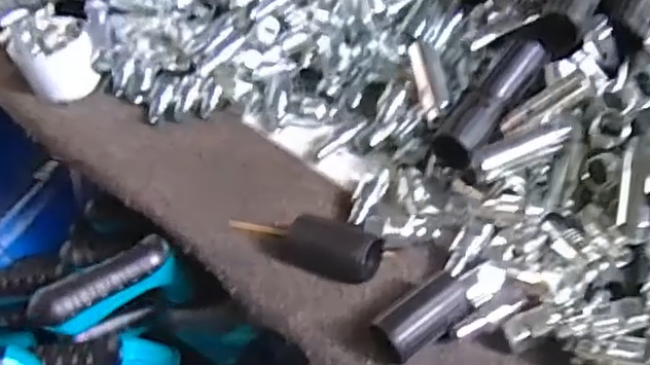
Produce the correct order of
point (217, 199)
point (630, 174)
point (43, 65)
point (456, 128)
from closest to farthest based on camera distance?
point (630, 174) < point (456, 128) < point (217, 199) < point (43, 65)

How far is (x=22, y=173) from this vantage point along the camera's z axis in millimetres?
1067

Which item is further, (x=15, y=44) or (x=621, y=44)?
(x=15, y=44)

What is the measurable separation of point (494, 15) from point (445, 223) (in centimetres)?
19.5

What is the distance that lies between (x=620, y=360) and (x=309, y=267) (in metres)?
0.222

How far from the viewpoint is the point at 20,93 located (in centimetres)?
71.6

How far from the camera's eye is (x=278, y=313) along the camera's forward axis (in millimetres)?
460

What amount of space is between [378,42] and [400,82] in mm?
65

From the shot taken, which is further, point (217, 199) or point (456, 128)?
point (217, 199)

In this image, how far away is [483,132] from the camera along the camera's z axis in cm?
46.7

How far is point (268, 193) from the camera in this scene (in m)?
0.545

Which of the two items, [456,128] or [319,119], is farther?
[319,119]

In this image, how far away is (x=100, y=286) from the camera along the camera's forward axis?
0.533 m

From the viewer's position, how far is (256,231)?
1.679 feet

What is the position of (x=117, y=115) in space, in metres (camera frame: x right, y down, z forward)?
(-0.177, -0.057, 0.638)

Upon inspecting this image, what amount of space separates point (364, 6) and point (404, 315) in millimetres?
315

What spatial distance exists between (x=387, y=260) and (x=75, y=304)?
9.12 inches

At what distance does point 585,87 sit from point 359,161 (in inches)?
7.45

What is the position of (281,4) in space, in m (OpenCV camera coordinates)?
(-0.034, -0.161, 0.641)

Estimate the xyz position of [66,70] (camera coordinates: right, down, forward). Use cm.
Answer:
(-22.3, -9.7, 65.6)

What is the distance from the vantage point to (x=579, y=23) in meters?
0.471

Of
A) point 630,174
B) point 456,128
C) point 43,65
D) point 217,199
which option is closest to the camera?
point 630,174

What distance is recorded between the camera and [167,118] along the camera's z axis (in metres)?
0.625
